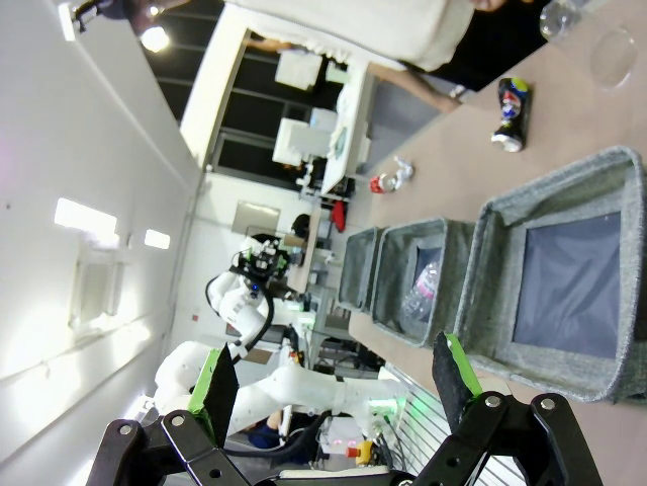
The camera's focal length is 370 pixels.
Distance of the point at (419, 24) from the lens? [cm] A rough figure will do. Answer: Around 64 cm.
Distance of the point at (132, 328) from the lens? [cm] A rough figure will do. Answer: Around 379 cm.
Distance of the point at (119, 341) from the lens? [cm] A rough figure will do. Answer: Around 339 cm.
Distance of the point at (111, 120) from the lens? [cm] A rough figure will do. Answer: Around 255 cm.
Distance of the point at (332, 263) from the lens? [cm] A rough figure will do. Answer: Around 271 cm.
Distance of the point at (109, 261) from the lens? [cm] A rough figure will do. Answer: Around 310 cm.
